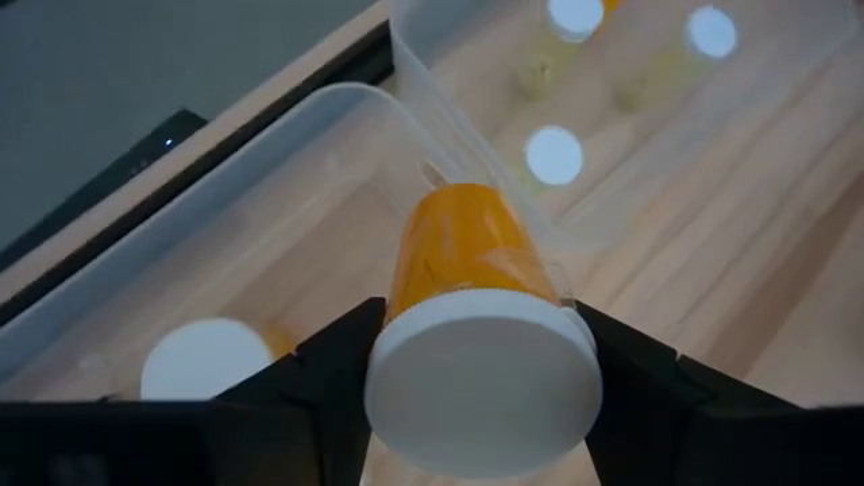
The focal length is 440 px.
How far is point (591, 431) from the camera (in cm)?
8.4
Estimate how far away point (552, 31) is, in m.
0.201
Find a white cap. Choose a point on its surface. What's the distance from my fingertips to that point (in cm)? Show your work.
Where the fingertips would meet: pixel (475, 323), depth ≈ 11.0 cm
White cap: pixel (483, 386), depth ≈ 7.4 cm
Ahead = object depth - fingertip depth = 7.4 - 11.0 = -3.6 cm
Right of the fingertips ≈ -0.2 cm
Down from the fingertips ≈ 0.5 cm
Straight-line distance = √(ahead² + right² + down²) = √((-3.6)² + (-0.2)² + 0.5²) = 3.6 cm
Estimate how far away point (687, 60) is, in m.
0.212
